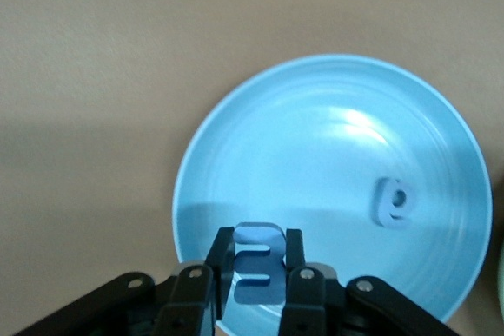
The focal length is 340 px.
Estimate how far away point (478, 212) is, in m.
0.205
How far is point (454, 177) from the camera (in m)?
0.212
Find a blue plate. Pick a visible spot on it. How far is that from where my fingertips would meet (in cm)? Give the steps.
Where the fingertips would meet: pixel (259, 258), depth ≈ 16.4 cm
Blue plate: pixel (336, 147), depth ≈ 22.0 cm
Forward = object depth - fingertip depth = 22.0 - 16.4 = 5.6 cm
Right of the fingertips ≈ 4.7 cm
Down from the fingertips ≈ -5.2 cm
Total distance = √(forward² + right² + down²) = √(5.6² + 4.7² + (-5.2)²) = 9.0 cm
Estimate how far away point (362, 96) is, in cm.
21.4
